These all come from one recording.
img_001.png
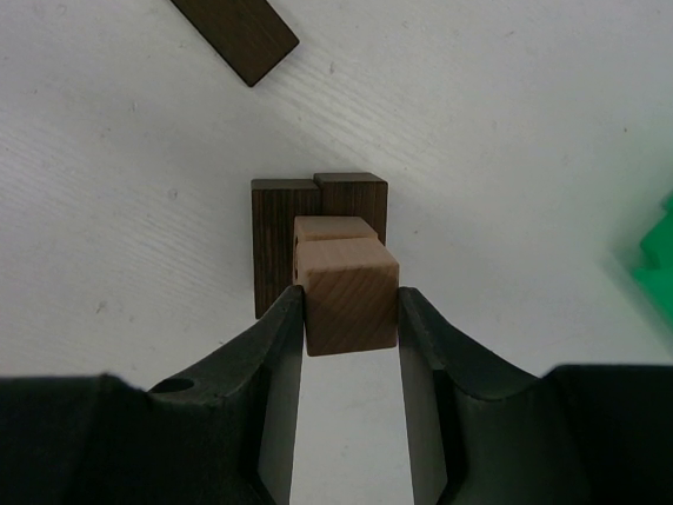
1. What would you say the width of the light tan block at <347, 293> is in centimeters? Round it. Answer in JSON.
{"estimate_cm": 3}
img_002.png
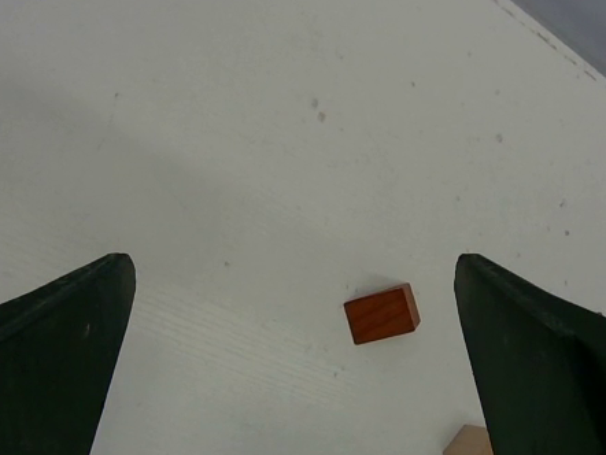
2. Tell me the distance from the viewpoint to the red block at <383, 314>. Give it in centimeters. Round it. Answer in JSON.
{"estimate_cm": 36}
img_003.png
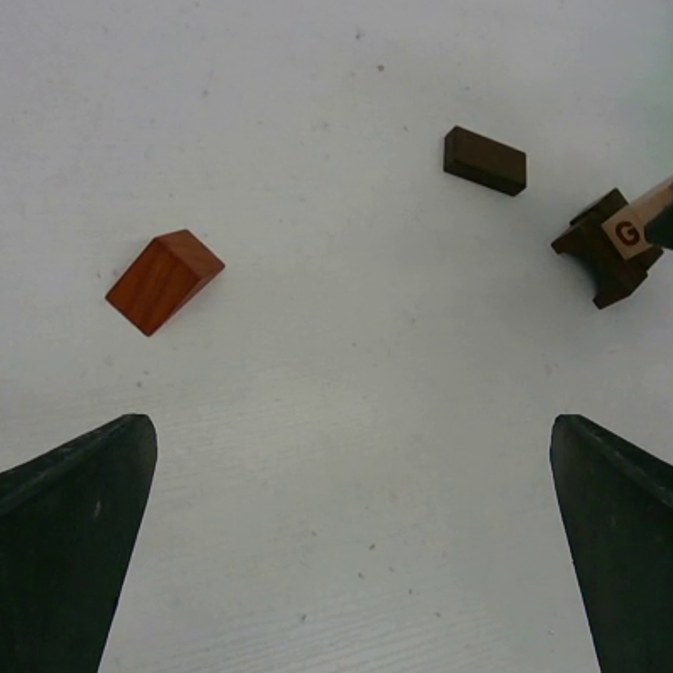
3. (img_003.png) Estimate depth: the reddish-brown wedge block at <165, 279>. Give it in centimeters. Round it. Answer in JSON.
{"estimate_cm": 33}
